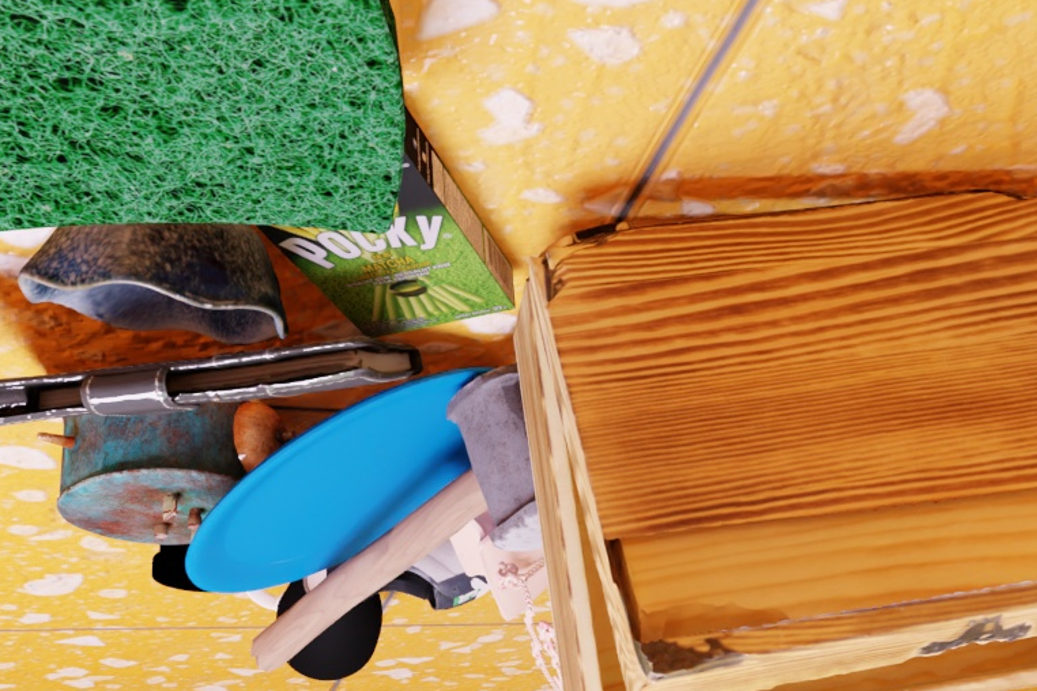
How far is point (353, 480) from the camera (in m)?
0.743
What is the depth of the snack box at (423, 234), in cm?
57.6
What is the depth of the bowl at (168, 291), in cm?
54.1
